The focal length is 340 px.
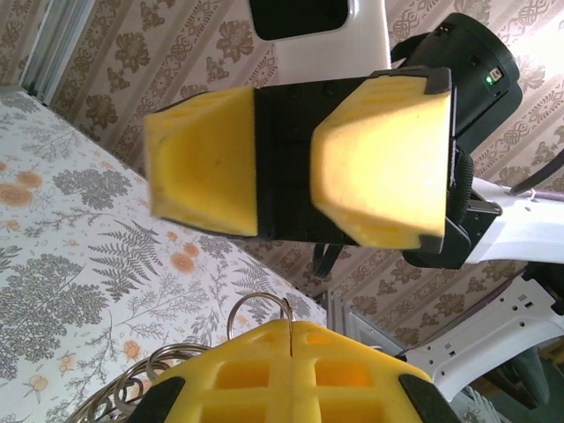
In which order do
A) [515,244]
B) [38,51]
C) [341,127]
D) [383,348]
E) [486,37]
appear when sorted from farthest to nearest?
[383,348]
[38,51]
[515,244]
[486,37]
[341,127]

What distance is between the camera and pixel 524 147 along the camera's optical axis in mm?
627

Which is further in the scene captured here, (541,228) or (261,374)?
(541,228)

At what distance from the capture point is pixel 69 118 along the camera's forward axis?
0.690 metres

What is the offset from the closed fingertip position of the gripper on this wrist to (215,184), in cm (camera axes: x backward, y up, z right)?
(-1.2, 4.3, -2.3)

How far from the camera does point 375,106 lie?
0.076 metres

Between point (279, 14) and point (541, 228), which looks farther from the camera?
point (541, 228)

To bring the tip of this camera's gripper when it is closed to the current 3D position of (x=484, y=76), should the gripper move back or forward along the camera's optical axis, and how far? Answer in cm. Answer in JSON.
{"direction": "forward", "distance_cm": 8.9}

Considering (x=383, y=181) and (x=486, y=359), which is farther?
(x=486, y=359)

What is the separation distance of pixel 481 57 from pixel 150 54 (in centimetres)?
60.1

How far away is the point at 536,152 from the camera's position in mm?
628

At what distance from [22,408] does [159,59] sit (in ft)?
1.830

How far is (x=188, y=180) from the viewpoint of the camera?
92 mm

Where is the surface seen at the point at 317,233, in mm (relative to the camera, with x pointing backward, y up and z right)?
(-147, -9, 14)

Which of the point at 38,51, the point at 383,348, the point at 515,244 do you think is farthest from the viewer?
the point at 383,348

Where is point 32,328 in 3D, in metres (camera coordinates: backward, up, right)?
(-0.339, -0.116, -0.252)

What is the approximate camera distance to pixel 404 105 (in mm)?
73

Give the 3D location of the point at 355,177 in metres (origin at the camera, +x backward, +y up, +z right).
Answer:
(-0.068, 0.007, 0.014)

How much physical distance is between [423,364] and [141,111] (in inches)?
25.53

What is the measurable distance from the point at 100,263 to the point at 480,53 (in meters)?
0.461

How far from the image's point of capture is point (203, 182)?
9.9 centimetres

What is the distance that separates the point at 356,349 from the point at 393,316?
0.803 m

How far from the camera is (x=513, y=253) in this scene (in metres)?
0.280

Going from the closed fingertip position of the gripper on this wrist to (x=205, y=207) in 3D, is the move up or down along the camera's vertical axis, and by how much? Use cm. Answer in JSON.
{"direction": "up", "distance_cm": 3.6}

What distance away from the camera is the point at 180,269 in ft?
1.749

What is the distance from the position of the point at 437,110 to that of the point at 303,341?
0.059 meters

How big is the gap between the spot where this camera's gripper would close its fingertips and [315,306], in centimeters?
64.3
